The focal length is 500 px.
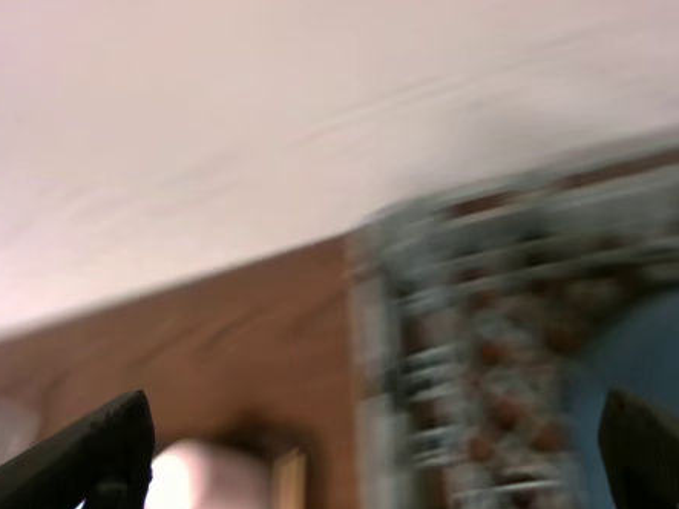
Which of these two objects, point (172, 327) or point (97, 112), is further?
point (172, 327)

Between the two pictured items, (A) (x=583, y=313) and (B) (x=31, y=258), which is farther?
(B) (x=31, y=258)

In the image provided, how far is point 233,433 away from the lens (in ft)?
1.561

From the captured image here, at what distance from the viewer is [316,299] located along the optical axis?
0.525 meters

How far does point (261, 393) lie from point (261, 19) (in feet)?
1.081

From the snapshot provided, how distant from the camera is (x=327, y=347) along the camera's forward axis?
488mm

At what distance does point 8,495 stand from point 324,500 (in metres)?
0.382

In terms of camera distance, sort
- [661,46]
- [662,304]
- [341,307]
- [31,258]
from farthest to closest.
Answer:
[31,258], [341,307], [661,46], [662,304]

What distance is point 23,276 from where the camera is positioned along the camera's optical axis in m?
0.598

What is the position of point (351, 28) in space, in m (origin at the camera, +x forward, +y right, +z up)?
(0.373, 0.010, 0.171)

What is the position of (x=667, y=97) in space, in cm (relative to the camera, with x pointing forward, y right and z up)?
(43.3, 30.4, 14.6)

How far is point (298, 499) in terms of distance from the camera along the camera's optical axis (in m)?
0.413

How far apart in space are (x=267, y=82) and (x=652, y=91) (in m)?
0.342

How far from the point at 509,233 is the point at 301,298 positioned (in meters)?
0.225

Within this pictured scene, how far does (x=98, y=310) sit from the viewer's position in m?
0.650

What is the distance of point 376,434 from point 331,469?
0.121 meters

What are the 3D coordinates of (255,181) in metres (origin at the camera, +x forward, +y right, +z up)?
(0.496, -0.081, 0.071)

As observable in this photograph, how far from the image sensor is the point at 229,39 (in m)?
0.379

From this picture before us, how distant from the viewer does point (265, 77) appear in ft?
1.329

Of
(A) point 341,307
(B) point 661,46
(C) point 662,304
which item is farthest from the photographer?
(A) point 341,307

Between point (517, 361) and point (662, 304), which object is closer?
point (662, 304)

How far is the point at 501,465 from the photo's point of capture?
0.355 m

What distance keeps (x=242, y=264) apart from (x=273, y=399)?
0.179 m
